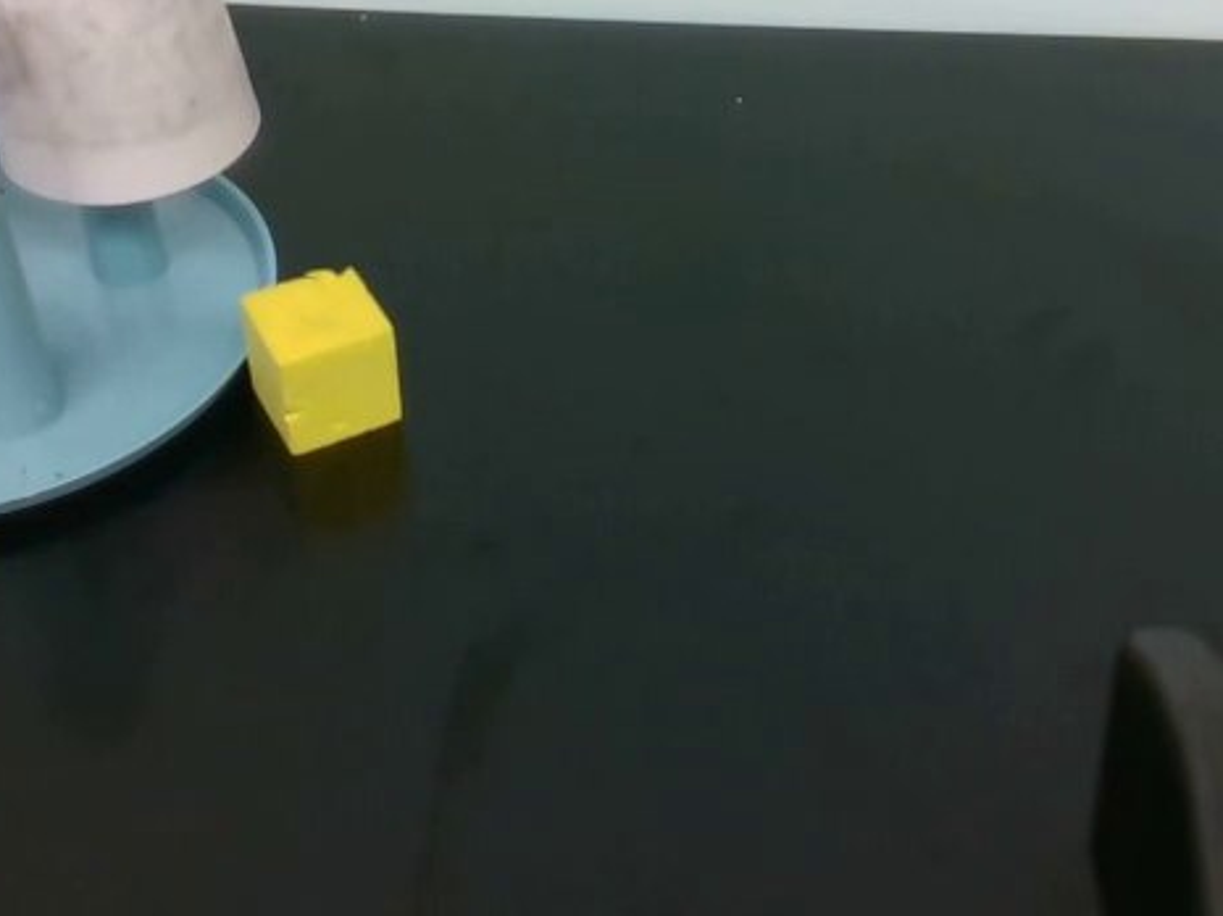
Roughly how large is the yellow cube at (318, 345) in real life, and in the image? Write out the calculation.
Actual span ≈ 4.1 cm
Opposite edges: (297, 280), (349, 435)
Span in the image = sqrt((349 - 297)^2 + (435 - 280)^2) = 163 px
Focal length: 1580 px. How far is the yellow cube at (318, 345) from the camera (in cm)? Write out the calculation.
Distance from the camera = focal length * actual span / span in the image = 1580 * 4.1 / 163 = 39.7 cm
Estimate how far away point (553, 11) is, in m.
0.558
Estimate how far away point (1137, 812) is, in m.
0.106
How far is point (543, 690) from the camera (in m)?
0.339
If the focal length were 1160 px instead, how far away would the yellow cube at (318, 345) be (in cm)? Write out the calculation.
Distance from the camera = focal length * actual span / span in the image = 1160 * 4.1 / 163 = 29.2 cm
